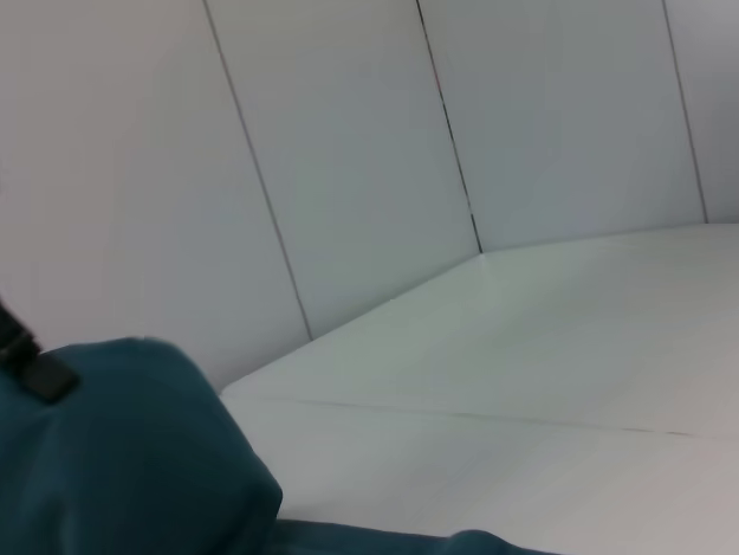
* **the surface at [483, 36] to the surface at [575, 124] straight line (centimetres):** 22.0
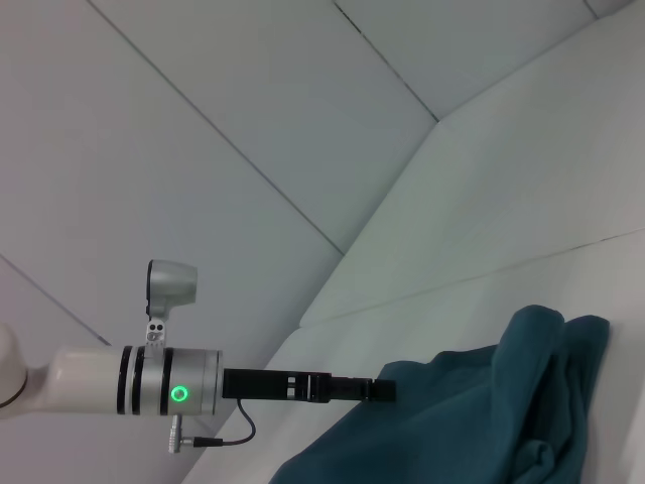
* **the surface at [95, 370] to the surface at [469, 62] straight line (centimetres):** 94.2
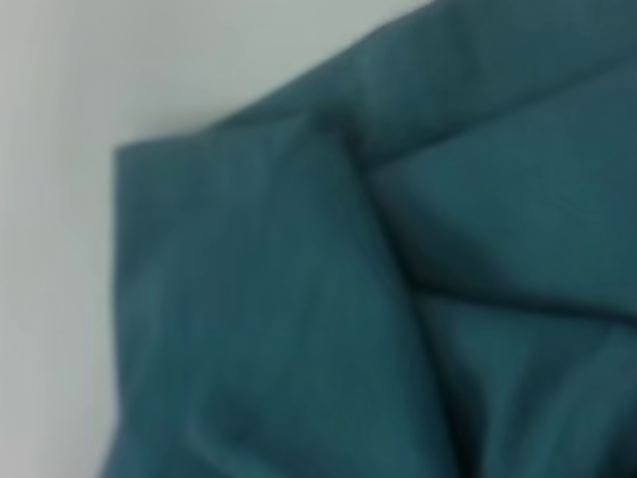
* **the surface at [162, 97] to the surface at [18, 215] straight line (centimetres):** 10.5
